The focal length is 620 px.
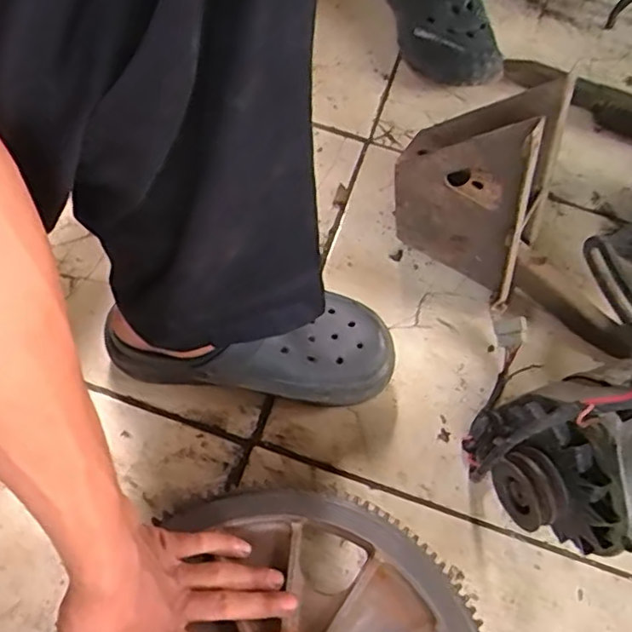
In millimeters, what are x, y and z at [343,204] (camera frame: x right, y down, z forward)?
(33, -132, 732)

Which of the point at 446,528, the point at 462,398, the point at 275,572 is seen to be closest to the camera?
the point at 275,572

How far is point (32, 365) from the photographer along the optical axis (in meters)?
0.272

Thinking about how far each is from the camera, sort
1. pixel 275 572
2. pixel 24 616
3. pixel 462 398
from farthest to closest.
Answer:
pixel 462 398
pixel 24 616
pixel 275 572

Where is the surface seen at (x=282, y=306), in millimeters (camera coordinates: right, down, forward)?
(-27, -8, 494)

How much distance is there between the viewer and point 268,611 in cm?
43.5

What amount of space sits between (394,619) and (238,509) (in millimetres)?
142

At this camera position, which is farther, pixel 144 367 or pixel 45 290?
pixel 144 367

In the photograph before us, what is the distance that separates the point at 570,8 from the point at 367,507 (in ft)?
3.329

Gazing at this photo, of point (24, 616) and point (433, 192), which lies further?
point (433, 192)

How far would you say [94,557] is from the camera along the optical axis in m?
0.339

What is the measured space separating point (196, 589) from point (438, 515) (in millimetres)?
249

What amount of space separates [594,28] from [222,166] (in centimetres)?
104.8

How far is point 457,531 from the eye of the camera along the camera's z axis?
1.892 ft

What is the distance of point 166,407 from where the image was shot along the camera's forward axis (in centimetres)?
59.7

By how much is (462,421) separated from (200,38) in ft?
1.585

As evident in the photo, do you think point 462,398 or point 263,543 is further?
point 462,398

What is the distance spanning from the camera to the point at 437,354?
0.657 metres

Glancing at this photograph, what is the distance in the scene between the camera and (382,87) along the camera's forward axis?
85.5cm

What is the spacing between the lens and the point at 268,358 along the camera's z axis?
547mm

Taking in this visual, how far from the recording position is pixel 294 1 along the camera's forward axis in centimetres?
25.1

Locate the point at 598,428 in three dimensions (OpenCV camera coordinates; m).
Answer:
(0.209, 0.083, 0.456)

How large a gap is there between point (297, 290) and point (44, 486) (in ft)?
0.784
